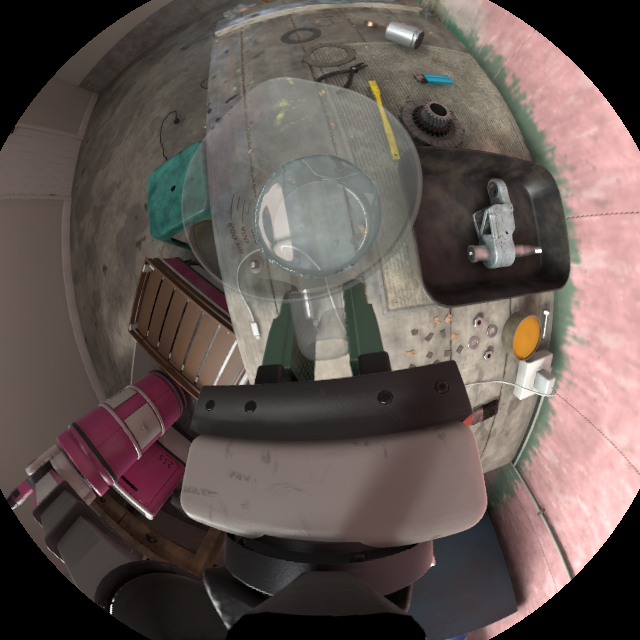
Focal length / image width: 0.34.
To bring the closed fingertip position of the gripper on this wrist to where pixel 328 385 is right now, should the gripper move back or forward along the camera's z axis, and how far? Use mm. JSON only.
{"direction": "back", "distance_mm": 65}

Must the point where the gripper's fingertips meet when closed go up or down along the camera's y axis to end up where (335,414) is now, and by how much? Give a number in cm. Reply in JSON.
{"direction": "down", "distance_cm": 3.4}

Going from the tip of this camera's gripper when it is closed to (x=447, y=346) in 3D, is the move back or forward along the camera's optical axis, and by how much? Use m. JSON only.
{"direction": "forward", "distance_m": 0.176}

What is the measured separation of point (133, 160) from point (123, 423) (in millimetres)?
1490

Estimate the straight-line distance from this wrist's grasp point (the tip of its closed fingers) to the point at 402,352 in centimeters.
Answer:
23.2

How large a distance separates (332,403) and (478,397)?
41.4cm

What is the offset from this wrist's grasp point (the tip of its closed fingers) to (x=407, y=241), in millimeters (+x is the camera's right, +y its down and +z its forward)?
(118, -103, 144)

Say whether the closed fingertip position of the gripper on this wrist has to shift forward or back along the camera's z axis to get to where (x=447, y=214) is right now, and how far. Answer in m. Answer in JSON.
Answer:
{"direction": "forward", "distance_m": 0.121}

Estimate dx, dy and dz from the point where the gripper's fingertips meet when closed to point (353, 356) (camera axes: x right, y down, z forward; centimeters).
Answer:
(0.8, 2.0, -5.1)

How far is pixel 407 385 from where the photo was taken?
6.0cm

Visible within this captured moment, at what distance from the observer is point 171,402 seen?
635mm

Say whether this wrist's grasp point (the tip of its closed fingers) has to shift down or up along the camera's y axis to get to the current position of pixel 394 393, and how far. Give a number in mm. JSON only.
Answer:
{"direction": "down", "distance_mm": 28}

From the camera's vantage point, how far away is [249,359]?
1.169 feet

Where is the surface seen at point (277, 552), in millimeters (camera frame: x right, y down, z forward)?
(-10, 56, 30)

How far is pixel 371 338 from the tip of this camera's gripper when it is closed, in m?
0.05

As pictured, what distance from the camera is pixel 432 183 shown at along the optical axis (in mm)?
244

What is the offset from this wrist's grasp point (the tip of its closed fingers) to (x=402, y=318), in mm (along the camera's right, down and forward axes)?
(117, 4, 176)

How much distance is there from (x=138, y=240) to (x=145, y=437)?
102.0cm

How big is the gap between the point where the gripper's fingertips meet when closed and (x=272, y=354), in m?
0.05

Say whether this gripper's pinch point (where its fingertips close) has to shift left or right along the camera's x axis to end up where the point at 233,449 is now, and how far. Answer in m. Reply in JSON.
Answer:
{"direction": "left", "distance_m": 0.032}
